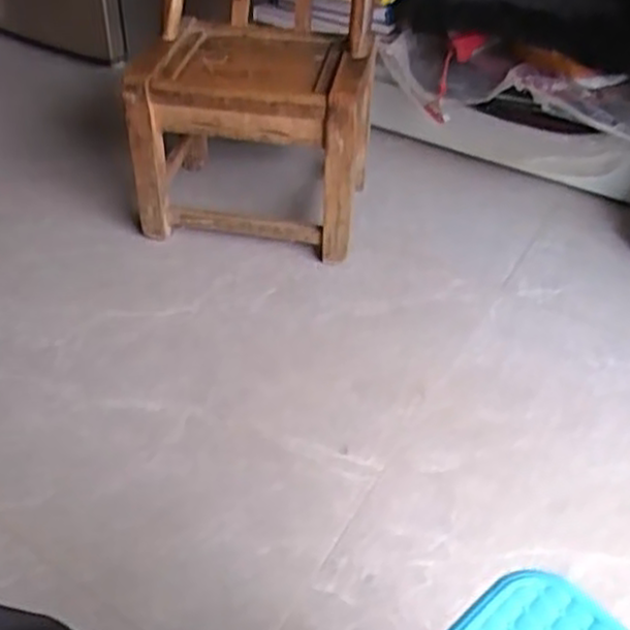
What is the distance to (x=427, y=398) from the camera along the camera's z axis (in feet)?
3.863

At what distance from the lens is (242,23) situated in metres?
1.365

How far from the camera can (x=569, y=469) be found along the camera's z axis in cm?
110.8

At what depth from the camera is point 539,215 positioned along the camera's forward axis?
151.8 centimetres

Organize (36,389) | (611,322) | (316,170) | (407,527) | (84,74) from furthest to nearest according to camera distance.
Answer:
(84,74)
(316,170)
(611,322)
(36,389)
(407,527)

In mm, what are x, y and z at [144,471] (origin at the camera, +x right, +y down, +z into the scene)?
(-244, 221, 1109)

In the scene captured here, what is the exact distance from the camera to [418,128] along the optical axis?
162.0cm

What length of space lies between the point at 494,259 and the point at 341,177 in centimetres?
34.6

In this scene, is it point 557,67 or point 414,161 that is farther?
point 414,161

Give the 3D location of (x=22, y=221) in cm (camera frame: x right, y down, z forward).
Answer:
(-56.9, -18.2, 147.1)

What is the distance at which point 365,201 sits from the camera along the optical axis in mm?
1561

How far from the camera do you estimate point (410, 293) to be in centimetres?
134.0

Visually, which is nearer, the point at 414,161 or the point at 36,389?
the point at 36,389

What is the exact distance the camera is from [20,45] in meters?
2.001

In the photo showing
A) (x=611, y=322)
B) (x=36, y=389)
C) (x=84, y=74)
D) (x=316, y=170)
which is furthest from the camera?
(x=84, y=74)

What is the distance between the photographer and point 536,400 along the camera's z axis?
1.175m

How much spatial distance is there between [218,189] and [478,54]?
0.591 m

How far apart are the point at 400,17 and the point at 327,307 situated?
0.613 m

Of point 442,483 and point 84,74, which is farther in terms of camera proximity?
point 84,74

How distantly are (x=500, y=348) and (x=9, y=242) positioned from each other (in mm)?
915

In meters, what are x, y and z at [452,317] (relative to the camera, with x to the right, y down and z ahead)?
(0.225, 0.002, 1.302)

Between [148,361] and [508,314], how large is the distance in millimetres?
592

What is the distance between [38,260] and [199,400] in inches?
16.85
